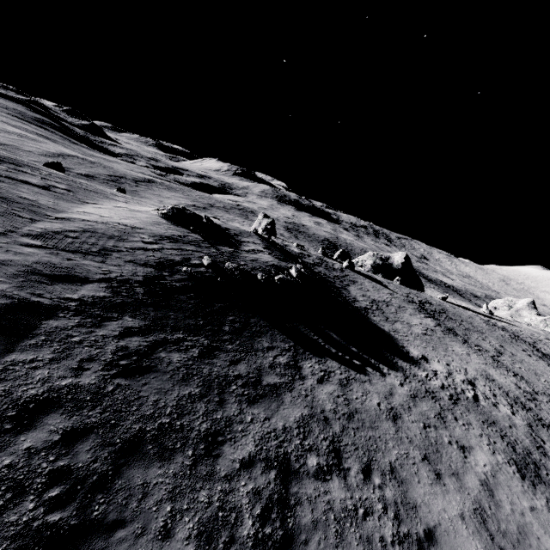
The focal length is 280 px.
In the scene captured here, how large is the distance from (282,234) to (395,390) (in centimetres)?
6558

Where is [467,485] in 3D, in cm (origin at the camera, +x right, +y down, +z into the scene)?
(686, 753, 982)

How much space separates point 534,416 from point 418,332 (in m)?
9.16

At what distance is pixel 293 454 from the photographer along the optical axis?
8.27m

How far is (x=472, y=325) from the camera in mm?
36125

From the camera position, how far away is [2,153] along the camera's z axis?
23.1 m

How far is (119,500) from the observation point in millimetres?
5297

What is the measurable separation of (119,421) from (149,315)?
17.1 ft

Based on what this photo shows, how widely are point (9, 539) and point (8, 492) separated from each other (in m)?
0.73

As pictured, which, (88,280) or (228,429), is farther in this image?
(88,280)

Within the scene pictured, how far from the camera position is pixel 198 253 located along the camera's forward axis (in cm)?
1833

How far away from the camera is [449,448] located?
11.5 metres

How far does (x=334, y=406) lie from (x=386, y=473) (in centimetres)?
273

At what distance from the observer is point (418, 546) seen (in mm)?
7160

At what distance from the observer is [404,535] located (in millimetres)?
7305

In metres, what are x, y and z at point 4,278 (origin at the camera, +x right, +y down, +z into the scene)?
(-9.20, 0.10, 9.36)

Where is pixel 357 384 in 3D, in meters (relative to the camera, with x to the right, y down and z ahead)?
(4.05, 5.34, 13.41)

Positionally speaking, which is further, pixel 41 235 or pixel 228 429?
pixel 41 235

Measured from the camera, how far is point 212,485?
21.1 ft

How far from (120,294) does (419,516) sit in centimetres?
1293

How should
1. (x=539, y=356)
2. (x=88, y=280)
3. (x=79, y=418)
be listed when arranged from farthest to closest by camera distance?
(x=539, y=356), (x=88, y=280), (x=79, y=418)

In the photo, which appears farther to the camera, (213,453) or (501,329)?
(501,329)

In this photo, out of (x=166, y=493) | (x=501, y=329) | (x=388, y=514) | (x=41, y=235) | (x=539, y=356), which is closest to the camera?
(x=166, y=493)
